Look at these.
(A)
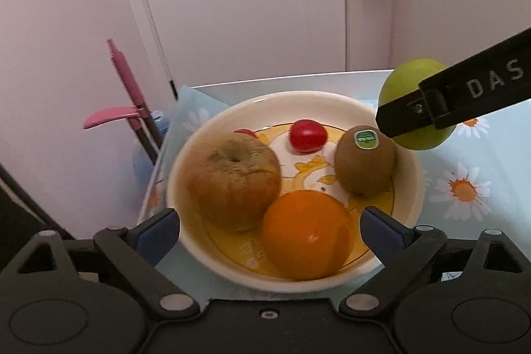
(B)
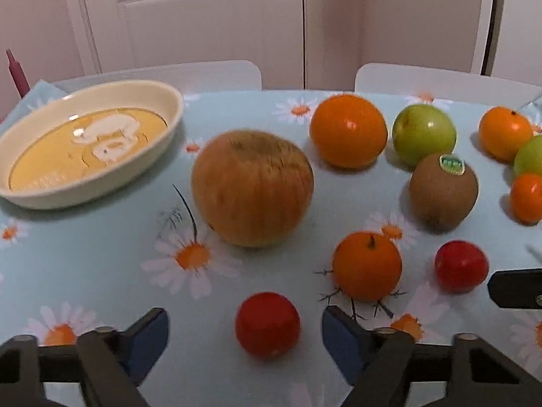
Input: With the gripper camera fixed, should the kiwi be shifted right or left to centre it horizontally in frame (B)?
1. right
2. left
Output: 2
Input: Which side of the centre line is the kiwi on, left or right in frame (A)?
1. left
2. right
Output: 2
